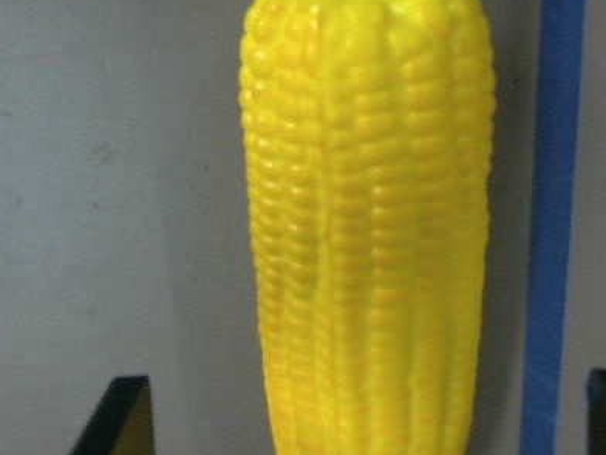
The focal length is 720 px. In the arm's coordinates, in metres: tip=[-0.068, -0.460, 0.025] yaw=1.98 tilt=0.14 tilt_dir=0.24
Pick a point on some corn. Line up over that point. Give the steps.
Corn: at (368, 222)
Where the gripper would land: (365, 389)
Gap right in the picture ≈ 0.000 m
Gap up in the picture ≈ 0.048 m
Picture right, in the arm's axes = (cos(yaw), sin(yaw)) = (cos(1.98), sin(1.98)) = (-0.398, 0.917)
Picture up, in the arm's axes = (-sin(yaw), cos(yaw)) = (-0.917, -0.398)
Move = gap right × picture right + gap up × picture up = 0.000 × (-0.398, 0.917) + 0.048 × (-0.917, -0.398) = (-0.044, -0.019) m
Goal = tip + move = (-0.068, -0.460) + (-0.044, -0.019) = (-0.112, -0.479) m
Distance to move = √((-0.044)² + (-0.019)²) = 0.048 m
Lined up before moving (within 0.02 m)? 0.048 ≥ 0.02, so no
